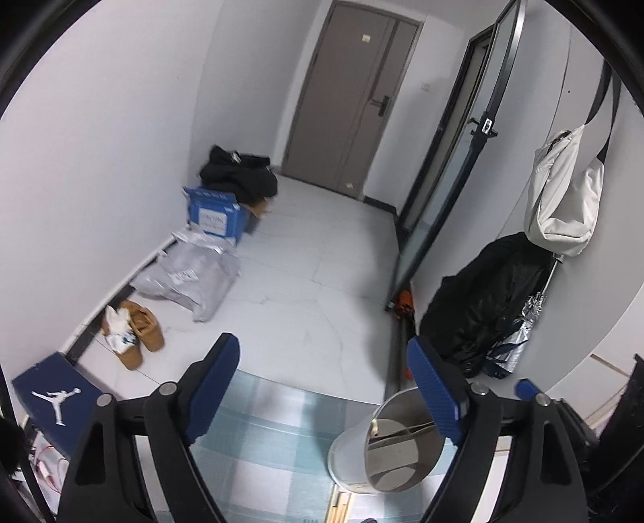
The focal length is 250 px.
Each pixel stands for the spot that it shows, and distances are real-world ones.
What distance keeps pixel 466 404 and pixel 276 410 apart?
1.096 feet

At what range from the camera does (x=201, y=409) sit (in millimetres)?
72

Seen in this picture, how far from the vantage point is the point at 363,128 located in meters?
2.002

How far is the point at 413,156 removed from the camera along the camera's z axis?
6.694 ft

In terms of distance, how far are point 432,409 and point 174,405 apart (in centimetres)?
9.8

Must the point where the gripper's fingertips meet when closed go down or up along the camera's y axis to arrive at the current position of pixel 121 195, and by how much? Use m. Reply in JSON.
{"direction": "up", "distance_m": 0.315}

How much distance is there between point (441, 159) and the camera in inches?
60.88

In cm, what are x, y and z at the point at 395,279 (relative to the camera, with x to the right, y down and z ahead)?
(44.7, 2.6, 145.5)

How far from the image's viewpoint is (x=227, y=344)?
10.4cm

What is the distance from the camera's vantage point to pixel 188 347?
2.569 ft

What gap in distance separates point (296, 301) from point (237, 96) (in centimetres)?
120.2

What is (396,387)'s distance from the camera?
0.888 metres

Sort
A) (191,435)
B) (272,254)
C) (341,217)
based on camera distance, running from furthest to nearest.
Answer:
(341,217), (272,254), (191,435)

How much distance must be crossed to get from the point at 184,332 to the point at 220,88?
45.51 inches

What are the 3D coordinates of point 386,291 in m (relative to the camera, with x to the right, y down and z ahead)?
(0.369, 0.095, 1.374)

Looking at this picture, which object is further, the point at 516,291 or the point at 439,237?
the point at 439,237

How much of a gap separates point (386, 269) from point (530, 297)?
1144mm

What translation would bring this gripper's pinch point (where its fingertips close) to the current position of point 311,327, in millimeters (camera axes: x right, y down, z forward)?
(-42, 188, 907)

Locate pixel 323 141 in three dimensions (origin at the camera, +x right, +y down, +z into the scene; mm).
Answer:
(24, -1278, 2145)

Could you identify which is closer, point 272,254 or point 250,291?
point 250,291

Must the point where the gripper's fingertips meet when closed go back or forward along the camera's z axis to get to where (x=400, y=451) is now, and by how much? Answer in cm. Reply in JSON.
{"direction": "forward", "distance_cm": 10.5}

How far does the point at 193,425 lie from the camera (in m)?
0.064

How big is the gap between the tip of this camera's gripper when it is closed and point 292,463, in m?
0.278

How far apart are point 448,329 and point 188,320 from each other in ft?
2.945

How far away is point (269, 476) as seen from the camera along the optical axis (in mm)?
252

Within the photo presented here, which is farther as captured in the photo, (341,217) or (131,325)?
(341,217)

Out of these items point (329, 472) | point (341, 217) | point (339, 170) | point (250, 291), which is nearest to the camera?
point (329, 472)
